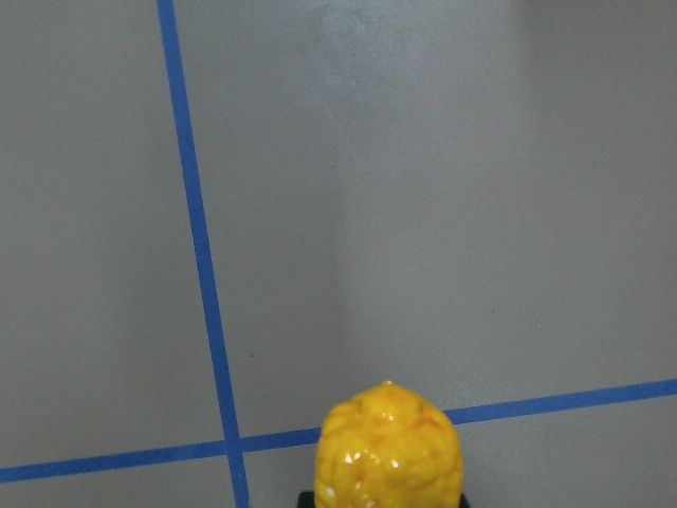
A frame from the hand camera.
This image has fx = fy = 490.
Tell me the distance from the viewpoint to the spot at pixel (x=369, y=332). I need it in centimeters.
31.3 centimeters.

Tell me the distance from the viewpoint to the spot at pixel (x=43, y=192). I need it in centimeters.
31.5 centimeters.

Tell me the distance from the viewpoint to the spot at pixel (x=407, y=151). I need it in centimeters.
30.6 centimeters.

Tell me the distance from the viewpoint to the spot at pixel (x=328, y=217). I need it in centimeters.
31.0 centimeters.

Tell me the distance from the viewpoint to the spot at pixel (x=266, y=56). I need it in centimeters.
30.5 centimeters.

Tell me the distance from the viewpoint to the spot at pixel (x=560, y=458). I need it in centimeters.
31.3 centimeters.

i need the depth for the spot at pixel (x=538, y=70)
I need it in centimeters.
Somewhere near 30.0 centimeters.

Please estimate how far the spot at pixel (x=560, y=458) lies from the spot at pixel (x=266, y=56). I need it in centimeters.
They're about 31.7 centimeters apart.

